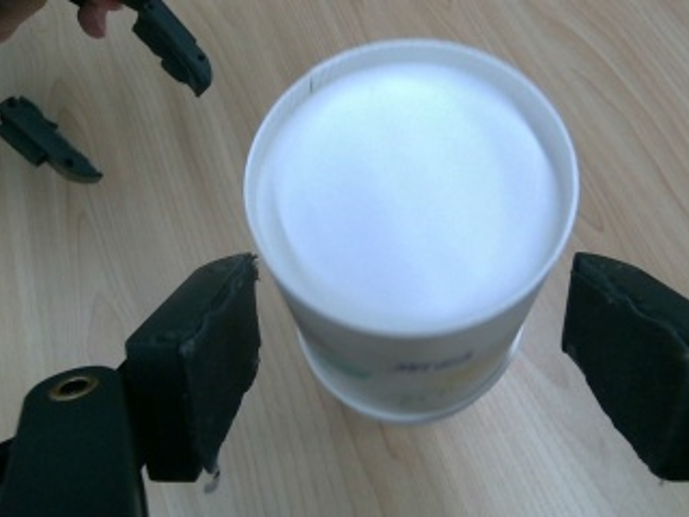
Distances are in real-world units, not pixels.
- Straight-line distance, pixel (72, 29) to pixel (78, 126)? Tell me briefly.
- Looks like 0.092 metres.
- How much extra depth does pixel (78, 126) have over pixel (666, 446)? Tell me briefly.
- Something like 0.264 metres.
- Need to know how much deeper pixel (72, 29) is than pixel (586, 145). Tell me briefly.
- 0.088 metres more distance.
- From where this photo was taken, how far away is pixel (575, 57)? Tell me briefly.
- 0.301 metres from the camera.
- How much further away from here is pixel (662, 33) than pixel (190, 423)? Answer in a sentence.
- My estimate is 0.228 metres.
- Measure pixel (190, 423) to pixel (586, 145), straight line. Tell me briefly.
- About 0.285 metres apart.
